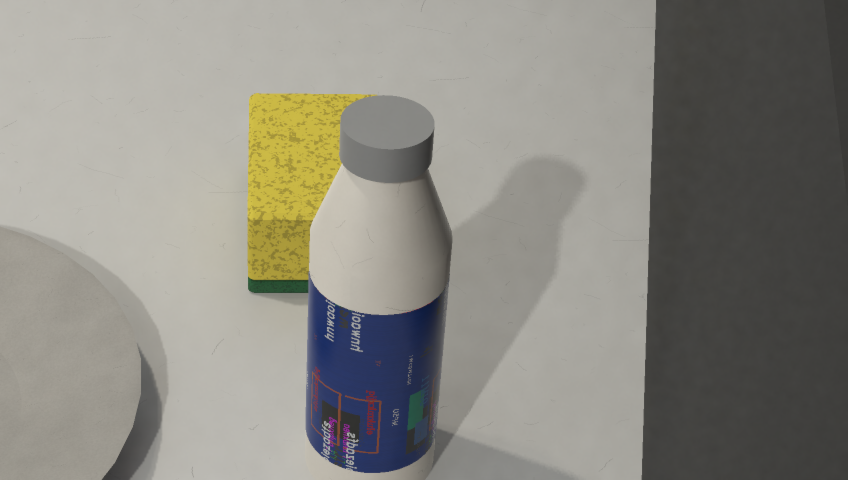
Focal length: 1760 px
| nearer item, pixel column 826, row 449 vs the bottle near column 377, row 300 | Pixel column 826, row 449 |
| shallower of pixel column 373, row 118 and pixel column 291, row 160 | Pixel column 373, row 118 |
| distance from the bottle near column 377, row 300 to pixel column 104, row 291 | 6.2 inches |
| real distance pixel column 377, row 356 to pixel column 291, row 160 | 6.2 inches |
